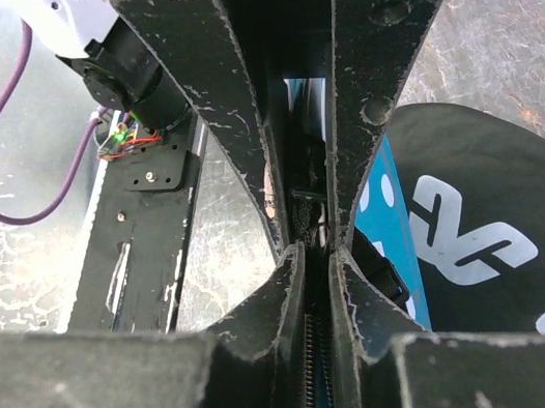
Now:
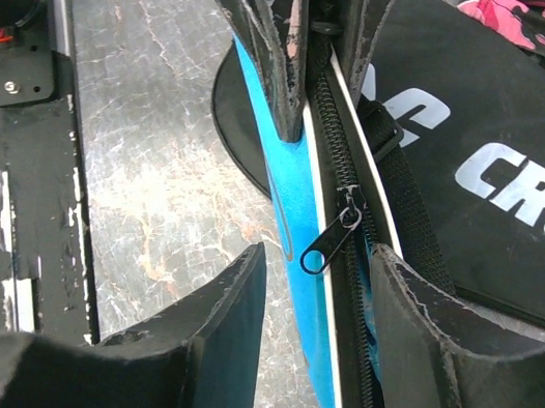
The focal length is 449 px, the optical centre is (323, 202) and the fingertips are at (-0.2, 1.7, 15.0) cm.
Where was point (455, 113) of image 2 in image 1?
[543, 255]
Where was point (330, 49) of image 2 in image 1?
[318, 211]
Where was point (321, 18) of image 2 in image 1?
[305, 187]
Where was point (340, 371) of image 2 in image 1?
out of view
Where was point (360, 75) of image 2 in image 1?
[344, 238]
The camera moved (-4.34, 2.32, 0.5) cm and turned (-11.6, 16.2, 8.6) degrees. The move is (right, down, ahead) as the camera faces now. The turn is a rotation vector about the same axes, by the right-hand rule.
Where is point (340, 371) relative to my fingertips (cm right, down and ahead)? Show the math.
Same point in image 1: out of view, so can't triangulate
Depth by eye ≈ 14.0 cm
Right of the camera = (x - centre x) · depth / focal length = (340 - 323) · 14.0 / 449 = 0.5 cm
Down from the camera = (y - centre y) · depth / focal length = (371 - 202) · 14.0 / 449 = 5.3 cm
Offset = (right, down, depth) - fingertips = (0.5, 5.3, 14.0) - (-0.2, 1.7, 15.0) = (0.7, 3.6, -1.0) cm
Between the fingers? maybe
